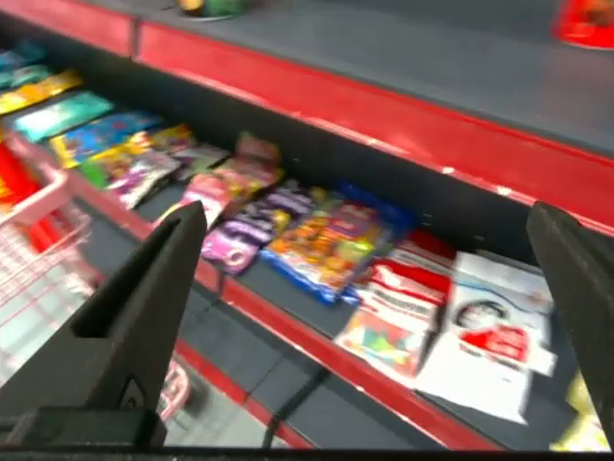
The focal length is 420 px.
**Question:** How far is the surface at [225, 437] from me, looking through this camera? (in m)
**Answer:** 1.052 m from the camera.

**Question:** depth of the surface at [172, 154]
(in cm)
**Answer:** It's 100.4 cm away.

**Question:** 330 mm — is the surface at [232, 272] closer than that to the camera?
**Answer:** Nope

